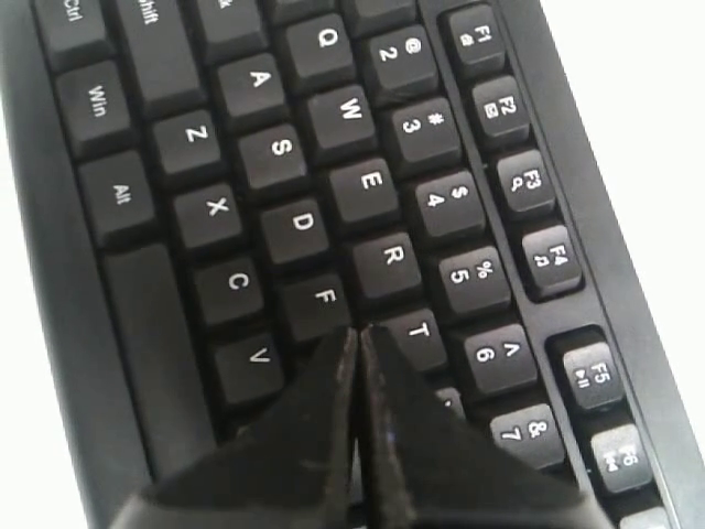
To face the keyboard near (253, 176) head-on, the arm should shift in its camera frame up.
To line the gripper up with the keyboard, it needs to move 2.5 cm to the left.
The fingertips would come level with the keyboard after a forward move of 2.9 cm.
